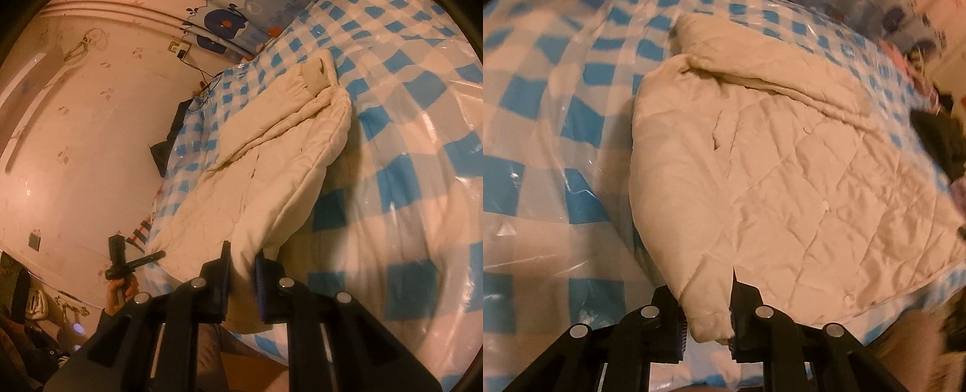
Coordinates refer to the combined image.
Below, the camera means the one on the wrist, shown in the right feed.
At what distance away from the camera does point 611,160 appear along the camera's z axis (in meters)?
0.220

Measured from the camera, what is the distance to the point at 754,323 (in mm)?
74

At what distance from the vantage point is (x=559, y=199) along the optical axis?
7.02 inches

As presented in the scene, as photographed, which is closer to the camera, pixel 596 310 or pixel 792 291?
pixel 596 310

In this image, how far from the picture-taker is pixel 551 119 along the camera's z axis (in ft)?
0.609

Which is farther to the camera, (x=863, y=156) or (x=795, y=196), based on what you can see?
(x=863, y=156)

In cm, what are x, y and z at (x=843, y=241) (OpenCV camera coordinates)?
(16.2, 5.9, 28.5)

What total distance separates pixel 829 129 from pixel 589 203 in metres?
0.389

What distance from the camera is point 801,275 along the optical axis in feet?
0.795

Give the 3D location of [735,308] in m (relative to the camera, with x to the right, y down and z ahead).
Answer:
(0.005, 0.042, 0.081)

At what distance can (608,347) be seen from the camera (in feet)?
0.187

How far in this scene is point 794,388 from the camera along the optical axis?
1.69 inches

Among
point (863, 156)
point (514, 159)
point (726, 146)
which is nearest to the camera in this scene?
point (514, 159)

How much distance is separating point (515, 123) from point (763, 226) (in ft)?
0.930

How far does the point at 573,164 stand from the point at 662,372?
0.700 feet

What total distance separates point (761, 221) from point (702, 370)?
0.543 feet

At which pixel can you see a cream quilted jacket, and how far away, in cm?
(801, 173), 30.7 cm

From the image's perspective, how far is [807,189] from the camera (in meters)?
0.298
